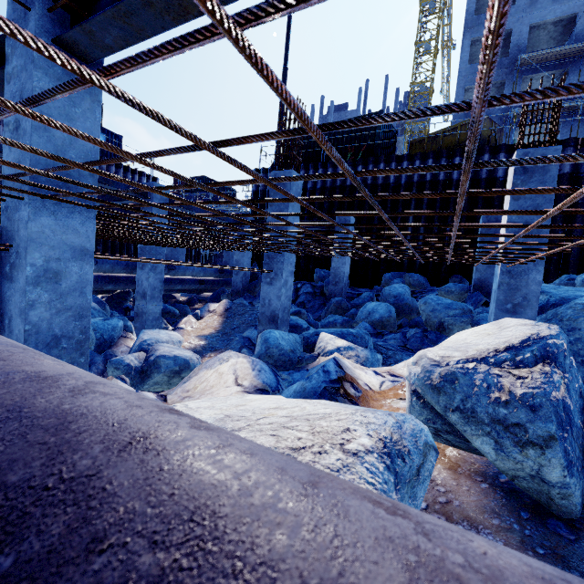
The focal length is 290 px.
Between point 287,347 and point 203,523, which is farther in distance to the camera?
point 287,347

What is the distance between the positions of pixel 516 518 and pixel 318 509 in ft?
5.60

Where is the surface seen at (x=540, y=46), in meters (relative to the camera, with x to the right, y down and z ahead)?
(21.99, -21.67, 25.83)

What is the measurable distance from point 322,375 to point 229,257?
18.7m

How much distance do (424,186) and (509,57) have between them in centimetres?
2204

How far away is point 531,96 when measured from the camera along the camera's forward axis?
741 mm

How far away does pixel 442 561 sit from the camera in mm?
346

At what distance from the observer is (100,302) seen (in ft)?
33.6

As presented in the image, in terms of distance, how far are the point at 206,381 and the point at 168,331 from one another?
353 cm

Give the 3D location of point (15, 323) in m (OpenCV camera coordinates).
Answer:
(-2.75, 0.31, 2.91)

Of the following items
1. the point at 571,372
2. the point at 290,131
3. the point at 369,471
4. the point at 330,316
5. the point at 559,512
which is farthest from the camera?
the point at 330,316

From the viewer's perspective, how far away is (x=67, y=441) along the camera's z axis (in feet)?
1.66

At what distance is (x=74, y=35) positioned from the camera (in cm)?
266

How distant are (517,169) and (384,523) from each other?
6.48 metres

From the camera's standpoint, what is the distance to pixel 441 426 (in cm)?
178

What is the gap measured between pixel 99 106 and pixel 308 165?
514 inches

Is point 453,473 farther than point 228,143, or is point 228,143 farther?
point 453,473

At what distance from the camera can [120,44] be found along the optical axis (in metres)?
2.72

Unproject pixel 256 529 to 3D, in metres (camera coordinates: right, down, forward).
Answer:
(-0.04, 0.30, 0.36)

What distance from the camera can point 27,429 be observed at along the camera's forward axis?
54 centimetres

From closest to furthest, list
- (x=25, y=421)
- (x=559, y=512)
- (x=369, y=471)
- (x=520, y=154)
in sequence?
(x=25, y=421)
(x=369, y=471)
(x=559, y=512)
(x=520, y=154)

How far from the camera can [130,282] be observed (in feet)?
38.5

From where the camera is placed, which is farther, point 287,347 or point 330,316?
point 330,316
